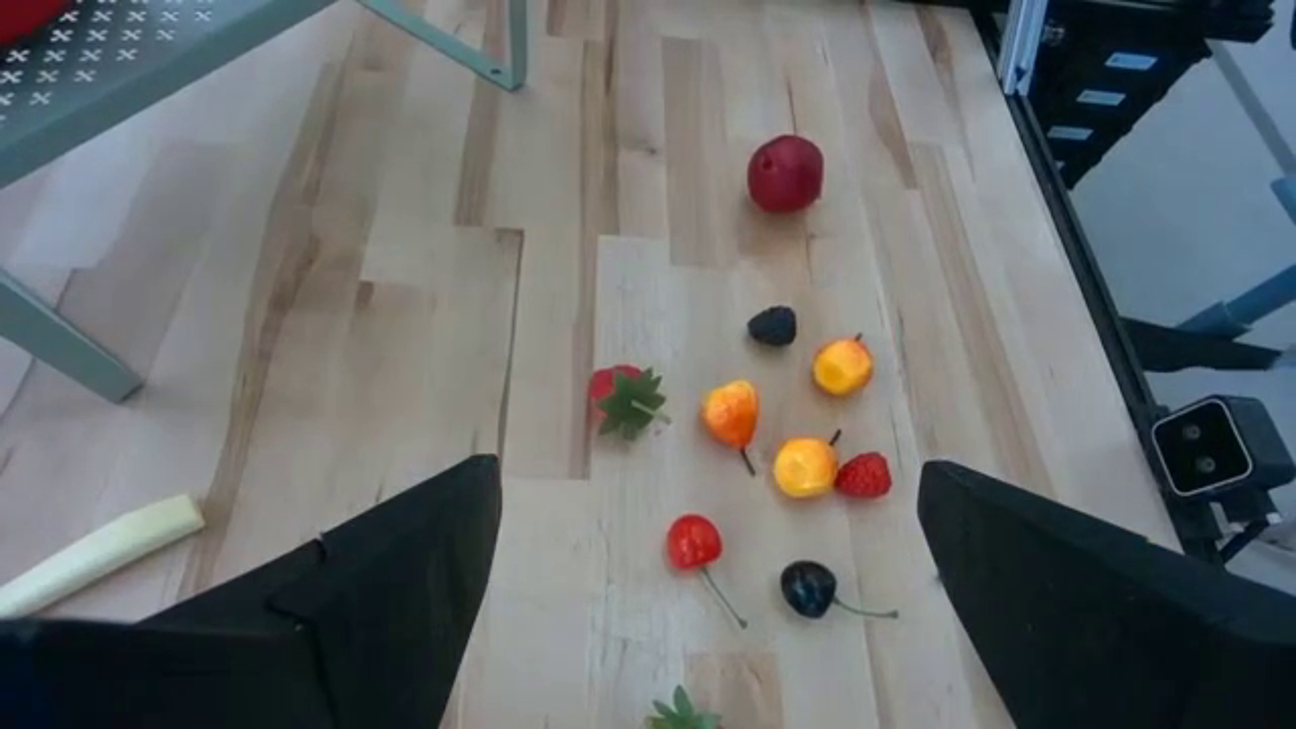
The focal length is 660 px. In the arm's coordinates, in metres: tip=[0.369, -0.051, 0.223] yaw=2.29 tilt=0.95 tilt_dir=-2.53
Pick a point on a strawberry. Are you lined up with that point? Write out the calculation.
Strawberry: pixel (861, 482)
Where the gripper would land if it went straight down: (612, 682)
Error right in the picture ≈ 0.119 m
Error up in the picture ≈ 0.090 m
Picture right, in the arm's axes = (cos(yaw), sin(yaw)) = (cos(2.29), sin(2.29)) = (-0.659, 0.752)
Picture up, in the arm's axes = (-sin(yaw), cos(yaw)) = (-0.752, -0.659)
Move = error right × picture right + error up × picture up = 0.119 × (-0.659, 0.752) + 0.090 × (-0.752, -0.659) = (-0.146, 0.030) m
Target = tip + move = (0.369, -0.051) + (-0.146, 0.030) = (0.223, -0.021) m
Distance to move = √((-0.146)² + 0.030²) = 0.149 m
Lined up (within 0.02 m)? 0.149 ≥ 0.02, so no
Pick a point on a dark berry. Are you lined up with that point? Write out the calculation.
Dark berry: pixel (772, 327)
Where the gripper would land if it went straight down: (612, 682)
Error right in the picture ≈ 0.080 m
Error up in the picture ≈ 0.177 m
Picture right, in the arm's axes = (cos(yaw), sin(yaw)) = (cos(2.29), sin(2.29)) = (-0.659, 0.752)
Picture up, in the arm's axes = (-sin(yaw), cos(yaw)) = (-0.752, -0.659)
Move = error right × picture right + error up × picture up = 0.080 × (-0.659, 0.752) + 0.177 × (-0.752, -0.659) = (-0.186, -0.056) m
Target = tip + move = (0.369, -0.051) + (-0.186, -0.056) = (0.183, -0.107) m
Distance to move = √((-0.186)² + (-0.056)²) = 0.194 m
Lined up (within 0.02 m)? 0.194 ≥ 0.02, so no
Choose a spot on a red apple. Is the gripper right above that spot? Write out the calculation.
Red apple: pixel (784, 169)
Where the gripper would land if it went straight down: (612, 682)
Error right in the picture ≈ 0.088 m
Error up in the picture ≈ 0.272 m
Picture right, in the arm's axes = (cos(yaw), sin(yaw)) = (cos(2.29), sin(2.29)) = (-0.659, 0.752)
Picture up, in the arm's axes = (-sin(yaw), cos(yaw)) = (-0.752, -0.659)
Move = error right × picture right + error up × picture up = 0.088 × (-0.659, 0.752) + 0.272 × (-0.752, -0.659) = (-0.263, -0.113) m
Target = tip + move = (0.369, -0.051) + (-0.263, -0.113) = (0.106, -0.164) m
Distance to move = √((-0.263)² + (-0.113)²) = 0.286 m
Lined up (within 0.02 m)? 0.286 ≥ 0.02, so no
